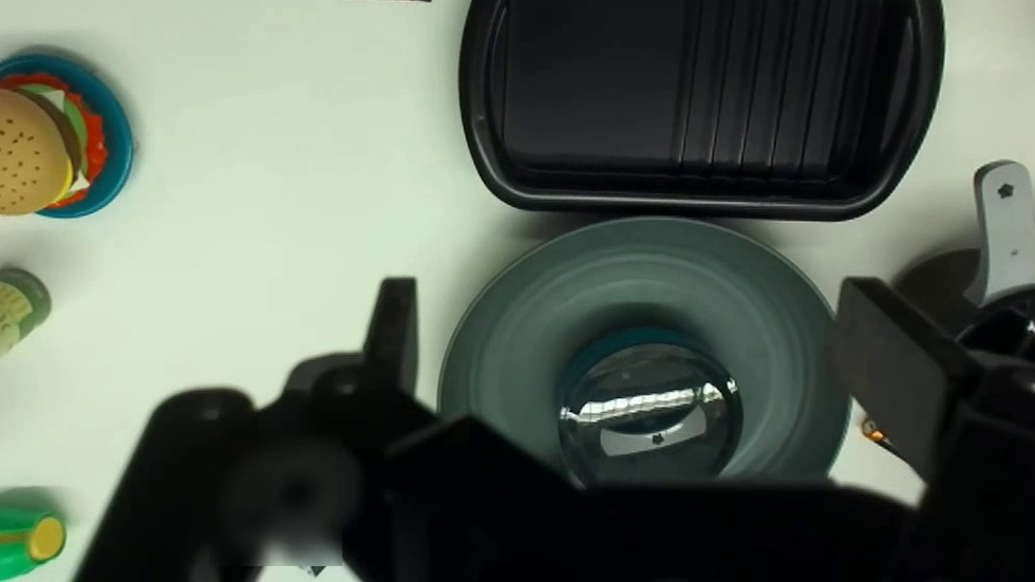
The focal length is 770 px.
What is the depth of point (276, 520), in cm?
11.4
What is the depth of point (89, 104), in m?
0.452
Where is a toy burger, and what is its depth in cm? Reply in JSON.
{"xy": [10, 149], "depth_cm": 40.7}
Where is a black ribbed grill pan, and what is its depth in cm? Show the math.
Location: (701, 75)
Edge pixels: (460, 65), (940, 82)
Span in the image = sqrt((940 - 460)^2 + (82 - 65)^2) = 480 px
True span ≈ 25.7 cm
Depth = focal length * true span / span in the image = 770 * 25.7 / 480 = 41.2 cm
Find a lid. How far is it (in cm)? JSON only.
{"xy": [648, 387], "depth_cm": 46.5}
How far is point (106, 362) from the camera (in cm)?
51.6
